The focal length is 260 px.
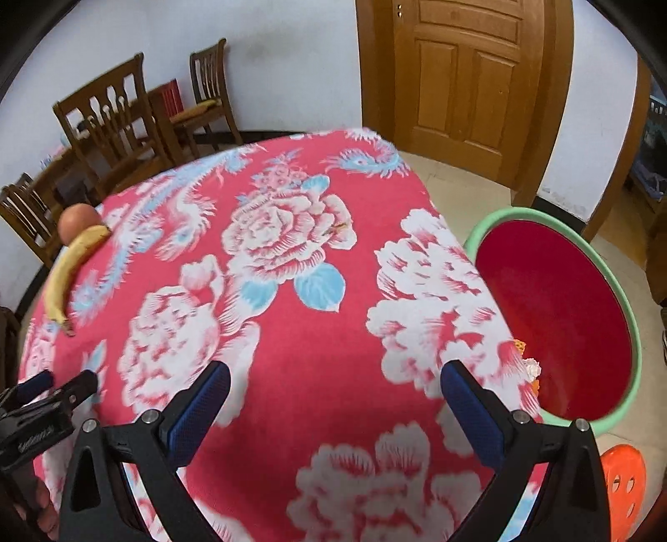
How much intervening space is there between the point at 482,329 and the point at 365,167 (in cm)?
20.5

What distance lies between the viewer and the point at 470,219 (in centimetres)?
100.9

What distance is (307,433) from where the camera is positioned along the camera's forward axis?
114mm

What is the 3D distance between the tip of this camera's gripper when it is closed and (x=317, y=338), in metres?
0.02

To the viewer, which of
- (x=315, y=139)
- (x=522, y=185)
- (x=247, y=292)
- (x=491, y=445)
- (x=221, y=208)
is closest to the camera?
(x=491, y=445)

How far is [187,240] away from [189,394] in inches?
6.90

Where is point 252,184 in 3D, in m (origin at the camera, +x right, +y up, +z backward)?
(-0.089, 0.115, -0.254)

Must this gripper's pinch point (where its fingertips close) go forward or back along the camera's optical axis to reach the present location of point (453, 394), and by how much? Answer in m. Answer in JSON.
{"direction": "back", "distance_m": 0.033}

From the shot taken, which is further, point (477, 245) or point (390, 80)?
point (390, 80)

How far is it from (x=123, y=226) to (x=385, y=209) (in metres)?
0.33

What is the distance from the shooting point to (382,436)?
0.363ft

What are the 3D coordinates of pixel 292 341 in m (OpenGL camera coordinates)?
(-0.024, -0.030, -0.145)

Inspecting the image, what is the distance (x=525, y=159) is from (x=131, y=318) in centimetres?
153.1

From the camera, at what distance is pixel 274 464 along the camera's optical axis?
105mm

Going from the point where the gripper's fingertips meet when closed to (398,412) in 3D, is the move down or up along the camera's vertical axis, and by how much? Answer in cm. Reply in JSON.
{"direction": "down", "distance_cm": 2.6}

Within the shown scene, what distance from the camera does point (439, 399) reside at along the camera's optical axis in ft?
0.39

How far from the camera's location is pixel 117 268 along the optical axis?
0.660ft

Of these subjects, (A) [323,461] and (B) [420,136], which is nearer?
(A) [323,461]

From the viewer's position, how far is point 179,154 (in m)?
1.06

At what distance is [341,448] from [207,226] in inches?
8.49

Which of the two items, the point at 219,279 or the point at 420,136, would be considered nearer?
the point at 219,279

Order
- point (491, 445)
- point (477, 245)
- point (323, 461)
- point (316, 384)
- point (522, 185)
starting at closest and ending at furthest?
point (491, 445) < point (323, 461) < point (316, 384) < point (477, 245) < point (522, 185)

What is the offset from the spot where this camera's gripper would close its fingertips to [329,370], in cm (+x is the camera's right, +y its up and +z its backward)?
(-0.4, -0.7, -0.4)

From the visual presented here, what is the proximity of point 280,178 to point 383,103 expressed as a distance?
125.5 cm

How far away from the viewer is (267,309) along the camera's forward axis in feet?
0.52

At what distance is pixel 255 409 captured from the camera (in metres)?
0.12

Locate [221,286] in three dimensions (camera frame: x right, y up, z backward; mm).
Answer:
(-81, 3, -173)
